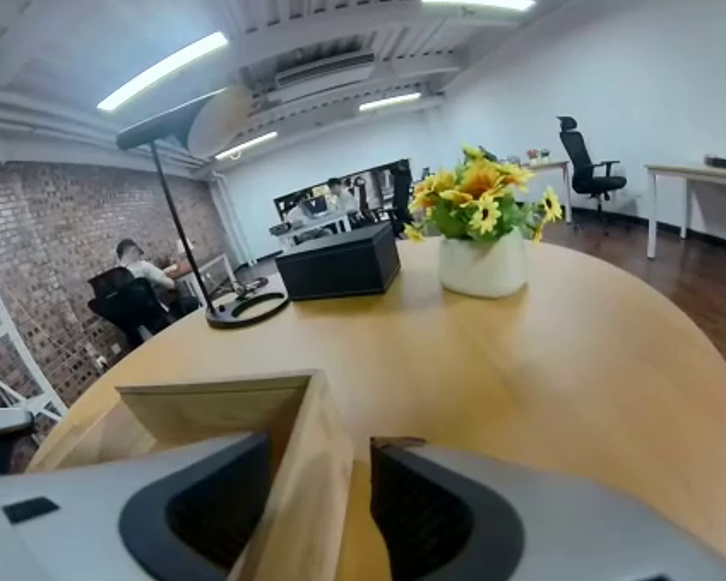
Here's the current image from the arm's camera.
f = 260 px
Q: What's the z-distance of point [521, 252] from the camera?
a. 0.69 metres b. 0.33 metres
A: b.
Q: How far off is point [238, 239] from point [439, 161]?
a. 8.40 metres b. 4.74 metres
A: b.
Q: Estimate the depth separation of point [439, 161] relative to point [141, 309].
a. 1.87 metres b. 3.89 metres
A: b.
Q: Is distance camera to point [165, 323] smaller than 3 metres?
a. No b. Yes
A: b.
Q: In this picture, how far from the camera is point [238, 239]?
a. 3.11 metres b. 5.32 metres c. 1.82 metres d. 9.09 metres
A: b.
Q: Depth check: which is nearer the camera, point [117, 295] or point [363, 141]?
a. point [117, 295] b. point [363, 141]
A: a.
